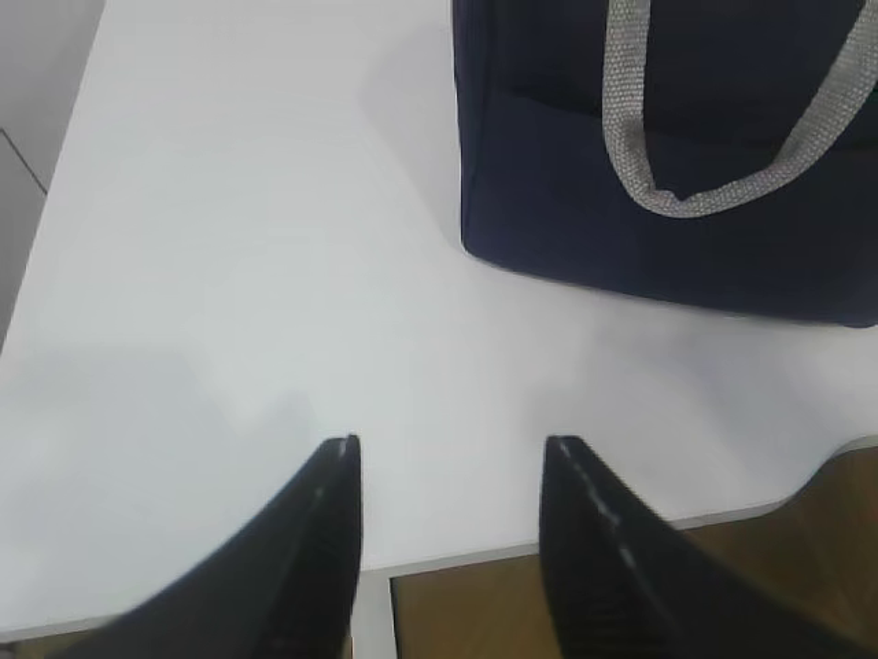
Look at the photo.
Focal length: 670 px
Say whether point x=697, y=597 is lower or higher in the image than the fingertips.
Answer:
lower
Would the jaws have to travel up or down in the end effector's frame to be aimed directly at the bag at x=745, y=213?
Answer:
up
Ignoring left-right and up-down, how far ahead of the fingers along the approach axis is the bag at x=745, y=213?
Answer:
13.6 cm
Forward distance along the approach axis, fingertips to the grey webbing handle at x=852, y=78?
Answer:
11.0 cm
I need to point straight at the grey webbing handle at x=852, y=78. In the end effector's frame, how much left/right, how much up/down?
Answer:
11.7 cm to the right; 6.6 cm up
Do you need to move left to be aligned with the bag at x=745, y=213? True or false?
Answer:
false
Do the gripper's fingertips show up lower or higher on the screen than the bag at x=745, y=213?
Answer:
lower
